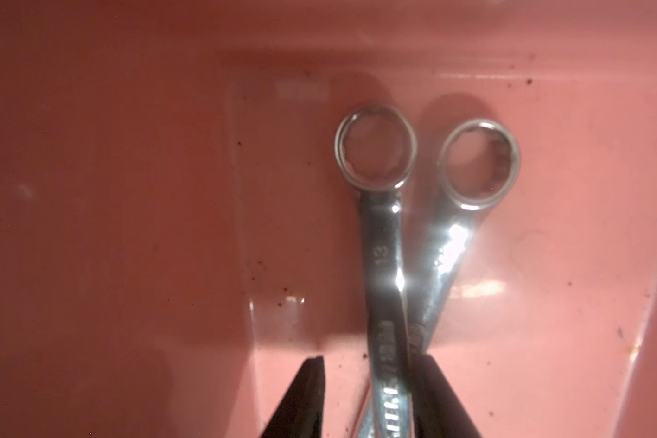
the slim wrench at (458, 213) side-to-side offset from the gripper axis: right by 1 inch
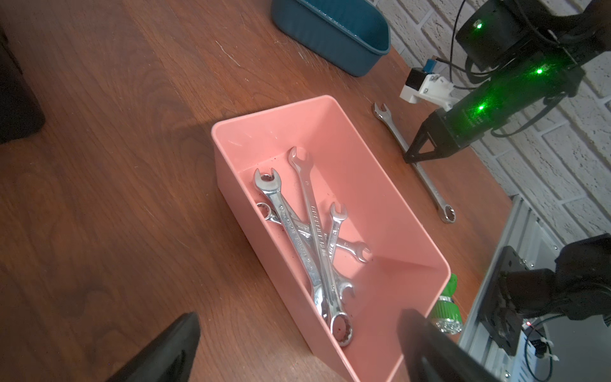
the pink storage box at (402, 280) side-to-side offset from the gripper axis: right by 5 inches
